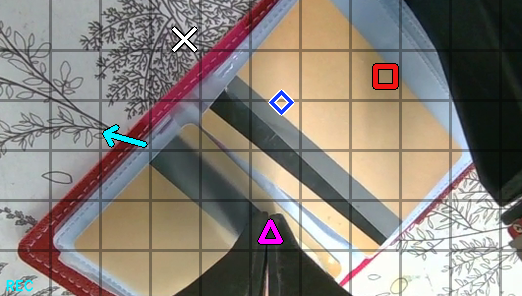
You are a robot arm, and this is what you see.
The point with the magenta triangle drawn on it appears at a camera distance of 122 millimeters.
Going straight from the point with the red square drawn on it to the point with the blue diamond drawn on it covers 39 millimeters.
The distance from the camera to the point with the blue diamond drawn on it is 142 millimeters.
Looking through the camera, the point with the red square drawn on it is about 149 millimeters away.
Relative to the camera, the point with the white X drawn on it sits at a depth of 133 millimeters.
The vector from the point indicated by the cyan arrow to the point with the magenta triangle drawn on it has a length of 60 millimeters.
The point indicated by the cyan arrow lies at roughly 134 millimeters from the camera.
